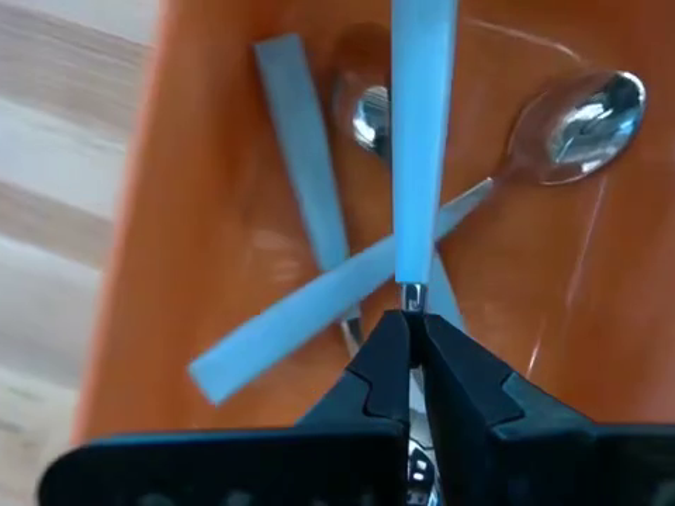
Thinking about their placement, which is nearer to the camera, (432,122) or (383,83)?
(432,122)

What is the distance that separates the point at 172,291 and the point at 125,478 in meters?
0.108

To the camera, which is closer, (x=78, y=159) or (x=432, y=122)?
(x=432, y=122)

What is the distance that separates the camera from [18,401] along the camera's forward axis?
0.174 meters

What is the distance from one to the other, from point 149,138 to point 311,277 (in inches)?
2.71

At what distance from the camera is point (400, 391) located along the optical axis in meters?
0.066

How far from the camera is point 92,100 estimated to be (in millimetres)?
163

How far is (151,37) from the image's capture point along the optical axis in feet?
0.523

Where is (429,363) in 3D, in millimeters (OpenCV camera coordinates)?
(17, 21, 83)

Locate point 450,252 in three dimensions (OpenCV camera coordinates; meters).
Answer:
(0.039, 0.000, 0.152)

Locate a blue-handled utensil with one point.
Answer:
(422, 141)

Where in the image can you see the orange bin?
(654, 283)

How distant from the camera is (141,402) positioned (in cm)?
13.6

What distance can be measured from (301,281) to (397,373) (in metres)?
0.091

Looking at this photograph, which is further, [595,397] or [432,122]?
[595,397]

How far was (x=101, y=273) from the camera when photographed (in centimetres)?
16.7

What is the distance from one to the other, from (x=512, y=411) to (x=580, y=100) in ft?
0.393

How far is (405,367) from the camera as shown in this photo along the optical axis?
0.074m

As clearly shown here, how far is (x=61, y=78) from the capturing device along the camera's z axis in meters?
0.163
